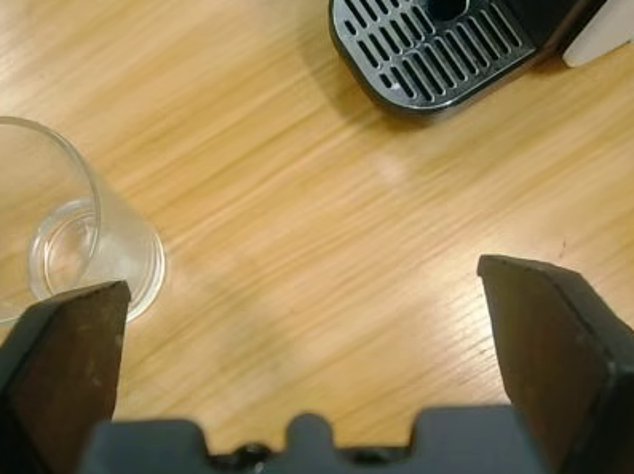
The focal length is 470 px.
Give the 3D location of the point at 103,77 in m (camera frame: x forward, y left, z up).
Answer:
(0.261, 0.112, 0.082)

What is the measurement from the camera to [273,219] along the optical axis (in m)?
0.24

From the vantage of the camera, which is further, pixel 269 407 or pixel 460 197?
pixel 460 197

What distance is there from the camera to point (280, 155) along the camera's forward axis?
0.25m

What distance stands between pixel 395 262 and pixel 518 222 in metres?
0.07

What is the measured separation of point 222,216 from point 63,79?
0.11 metres

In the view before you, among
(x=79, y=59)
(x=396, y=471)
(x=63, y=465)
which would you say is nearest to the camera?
(x=396, y=471)

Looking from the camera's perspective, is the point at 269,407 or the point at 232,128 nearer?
the point at 269,407

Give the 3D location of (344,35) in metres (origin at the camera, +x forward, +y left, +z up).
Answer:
(0.239, -0.012, 0.092)

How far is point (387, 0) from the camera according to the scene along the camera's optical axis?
9.55 inches

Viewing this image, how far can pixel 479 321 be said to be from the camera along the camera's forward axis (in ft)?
0.77

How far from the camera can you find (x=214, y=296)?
235 millimetres

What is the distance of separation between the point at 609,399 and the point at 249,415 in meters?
0.18

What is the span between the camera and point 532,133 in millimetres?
256

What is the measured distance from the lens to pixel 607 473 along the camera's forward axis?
76 millimetres

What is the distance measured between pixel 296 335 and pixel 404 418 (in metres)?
0.07

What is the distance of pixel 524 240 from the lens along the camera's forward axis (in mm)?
243
